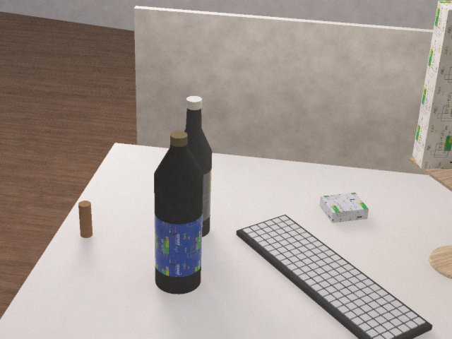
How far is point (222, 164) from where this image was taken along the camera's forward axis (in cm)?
191.1

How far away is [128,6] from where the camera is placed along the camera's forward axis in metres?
5.526

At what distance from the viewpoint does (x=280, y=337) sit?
1.353 meters

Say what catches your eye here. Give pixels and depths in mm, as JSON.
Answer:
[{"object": "keyboard", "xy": [332, 281], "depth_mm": 1474}, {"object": "box", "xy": [343, 207], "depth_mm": 1697}]

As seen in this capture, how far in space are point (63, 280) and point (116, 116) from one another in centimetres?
287.4

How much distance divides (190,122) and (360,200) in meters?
0.456

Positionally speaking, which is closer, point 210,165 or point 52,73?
point 210,165

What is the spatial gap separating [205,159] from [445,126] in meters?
0.464

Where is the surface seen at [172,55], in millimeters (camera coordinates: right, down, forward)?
(-147, -315, 2135)

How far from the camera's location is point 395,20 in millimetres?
4956

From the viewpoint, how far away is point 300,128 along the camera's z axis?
217.8cm

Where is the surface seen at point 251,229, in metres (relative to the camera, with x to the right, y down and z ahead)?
(0.054, 0.127, 1.629)

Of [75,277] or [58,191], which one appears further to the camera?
[58,191]

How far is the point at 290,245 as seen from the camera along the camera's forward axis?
5.175 ft

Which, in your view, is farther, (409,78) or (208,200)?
(409,78)

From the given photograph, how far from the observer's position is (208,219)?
5.319 feet

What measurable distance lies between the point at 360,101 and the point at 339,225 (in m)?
0.542

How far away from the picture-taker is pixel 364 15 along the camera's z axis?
5.006m
